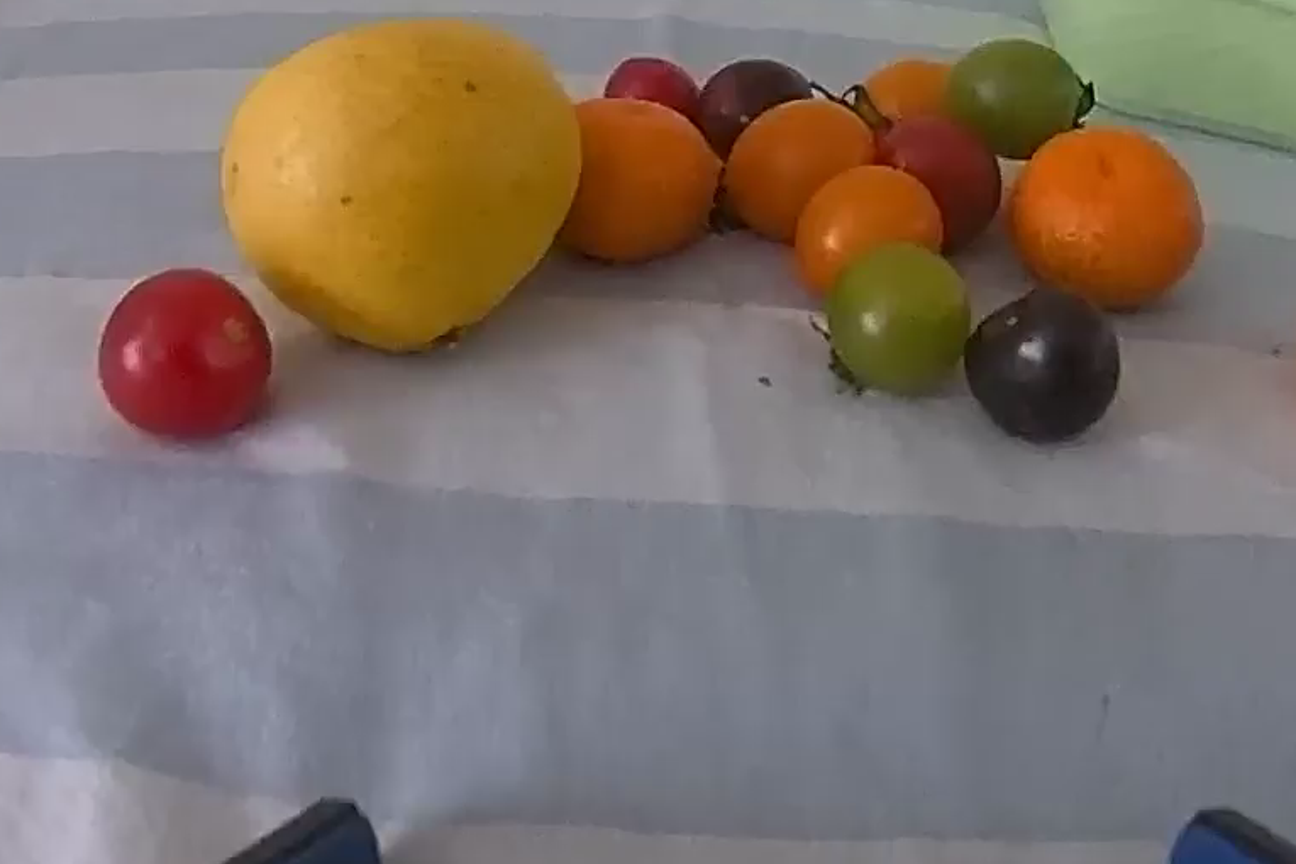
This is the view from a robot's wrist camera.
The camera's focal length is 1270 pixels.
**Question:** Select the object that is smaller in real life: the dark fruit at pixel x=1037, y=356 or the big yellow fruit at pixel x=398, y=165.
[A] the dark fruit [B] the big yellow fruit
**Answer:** [A]

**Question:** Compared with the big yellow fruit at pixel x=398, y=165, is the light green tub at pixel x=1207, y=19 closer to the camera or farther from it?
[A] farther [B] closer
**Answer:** [A]

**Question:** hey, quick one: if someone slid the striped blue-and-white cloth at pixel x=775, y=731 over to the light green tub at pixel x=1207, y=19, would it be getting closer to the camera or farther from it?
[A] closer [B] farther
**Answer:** [B]

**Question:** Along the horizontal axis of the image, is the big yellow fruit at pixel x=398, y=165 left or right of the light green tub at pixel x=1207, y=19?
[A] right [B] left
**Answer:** [B]

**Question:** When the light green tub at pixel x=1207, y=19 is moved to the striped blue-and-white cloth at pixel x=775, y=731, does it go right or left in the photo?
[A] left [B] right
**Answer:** [A]

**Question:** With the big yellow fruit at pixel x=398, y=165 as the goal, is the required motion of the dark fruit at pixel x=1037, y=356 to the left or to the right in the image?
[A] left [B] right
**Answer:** [A]

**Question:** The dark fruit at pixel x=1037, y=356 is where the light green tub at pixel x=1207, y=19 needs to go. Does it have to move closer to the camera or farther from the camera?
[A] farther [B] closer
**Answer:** [B]

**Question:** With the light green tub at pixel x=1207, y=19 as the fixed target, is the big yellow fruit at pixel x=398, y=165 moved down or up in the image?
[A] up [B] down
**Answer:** [A]

